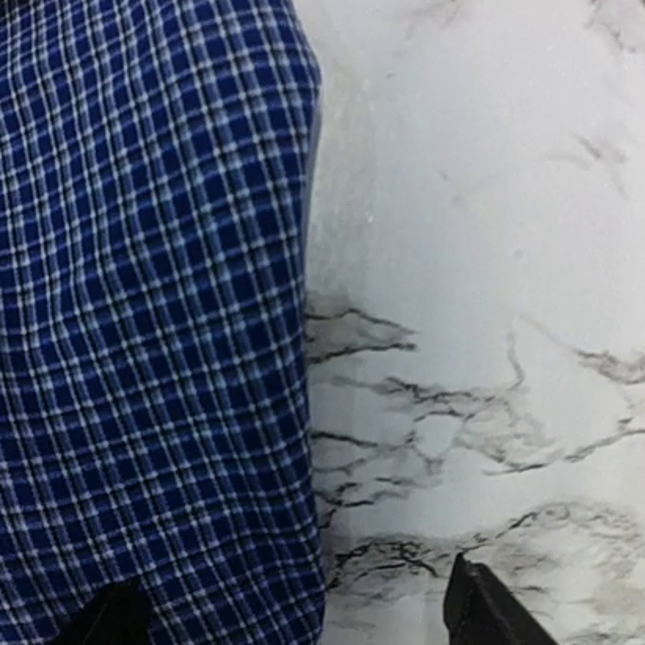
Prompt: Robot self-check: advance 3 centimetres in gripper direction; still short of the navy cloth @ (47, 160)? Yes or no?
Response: Yes

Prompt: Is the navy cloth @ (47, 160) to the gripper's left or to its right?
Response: Should be left.

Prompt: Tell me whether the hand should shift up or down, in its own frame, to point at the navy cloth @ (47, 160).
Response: It's up in the gripper's frame.

